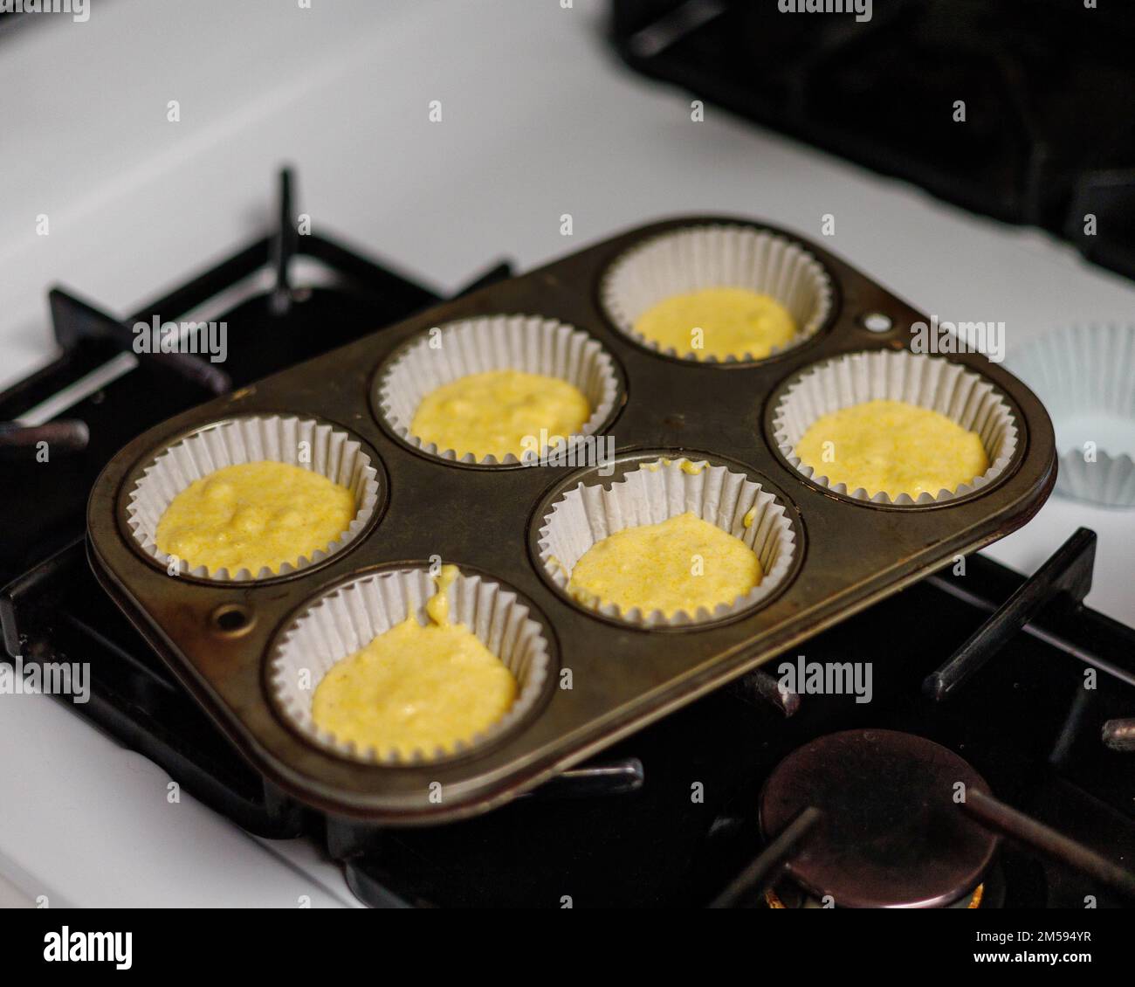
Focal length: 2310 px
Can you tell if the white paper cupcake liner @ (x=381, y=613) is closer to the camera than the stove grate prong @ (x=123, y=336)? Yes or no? yes
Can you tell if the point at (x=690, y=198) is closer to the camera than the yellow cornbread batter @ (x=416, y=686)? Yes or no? no
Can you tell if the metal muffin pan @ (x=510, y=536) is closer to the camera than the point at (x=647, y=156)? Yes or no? yes
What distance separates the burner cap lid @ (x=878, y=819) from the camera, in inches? 22.4in
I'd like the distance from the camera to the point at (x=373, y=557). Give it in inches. 23.8in
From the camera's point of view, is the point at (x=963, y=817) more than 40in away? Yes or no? no
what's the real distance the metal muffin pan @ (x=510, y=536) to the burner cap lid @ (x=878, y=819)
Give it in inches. 4.8in
